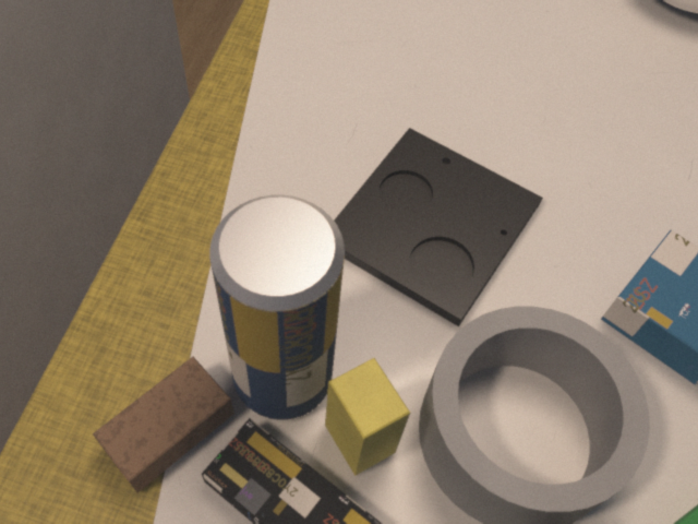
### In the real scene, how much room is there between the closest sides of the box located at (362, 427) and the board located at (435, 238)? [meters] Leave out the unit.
0.07

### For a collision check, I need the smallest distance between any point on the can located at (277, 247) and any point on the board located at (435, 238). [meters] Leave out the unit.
0.05

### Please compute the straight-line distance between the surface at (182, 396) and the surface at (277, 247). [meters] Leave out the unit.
0.12

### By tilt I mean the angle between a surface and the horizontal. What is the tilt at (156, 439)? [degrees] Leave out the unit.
0

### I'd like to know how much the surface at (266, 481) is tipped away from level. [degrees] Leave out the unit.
0

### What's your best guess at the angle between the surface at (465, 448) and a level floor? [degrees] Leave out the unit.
0

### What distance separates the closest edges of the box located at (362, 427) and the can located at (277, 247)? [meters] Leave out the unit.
0.01

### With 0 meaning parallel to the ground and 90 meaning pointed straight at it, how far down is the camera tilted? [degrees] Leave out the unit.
60

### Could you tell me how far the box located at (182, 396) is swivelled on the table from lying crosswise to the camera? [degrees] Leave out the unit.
43

